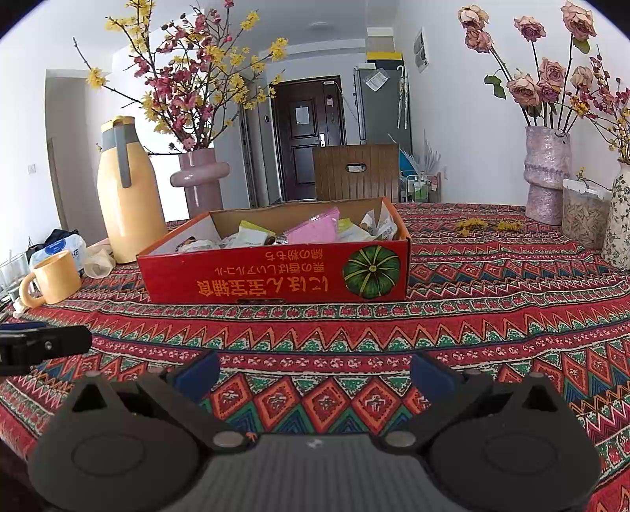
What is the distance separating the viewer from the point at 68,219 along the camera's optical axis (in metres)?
2.650

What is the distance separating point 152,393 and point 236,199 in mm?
3373

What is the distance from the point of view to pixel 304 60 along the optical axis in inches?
140.16

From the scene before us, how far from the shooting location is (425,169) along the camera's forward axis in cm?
231.9

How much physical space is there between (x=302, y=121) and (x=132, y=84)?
2784mm

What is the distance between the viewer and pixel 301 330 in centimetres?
27.5

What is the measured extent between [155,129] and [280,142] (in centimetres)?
435.7

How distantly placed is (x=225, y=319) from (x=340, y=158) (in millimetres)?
1127

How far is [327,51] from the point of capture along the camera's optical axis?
11.049ft

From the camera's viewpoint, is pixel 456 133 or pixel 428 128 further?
pixel 428 128

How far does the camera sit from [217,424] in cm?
6.1

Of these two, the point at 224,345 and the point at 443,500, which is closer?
the point at 443,500

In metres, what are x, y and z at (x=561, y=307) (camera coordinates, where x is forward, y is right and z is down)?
(0.247, 0.281, 0.027)

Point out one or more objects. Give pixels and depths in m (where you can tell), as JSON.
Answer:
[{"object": "red cardboard box", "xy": [276, 276], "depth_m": 0.305}, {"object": "lidded jar", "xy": [583, 213]}]

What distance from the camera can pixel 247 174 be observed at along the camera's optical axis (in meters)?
3.480

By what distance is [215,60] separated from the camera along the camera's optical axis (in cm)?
41.0

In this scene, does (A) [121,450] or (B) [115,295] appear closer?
(A) [121,450]

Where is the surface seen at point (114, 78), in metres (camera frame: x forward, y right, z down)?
(2.102, -2.297, -2.344)
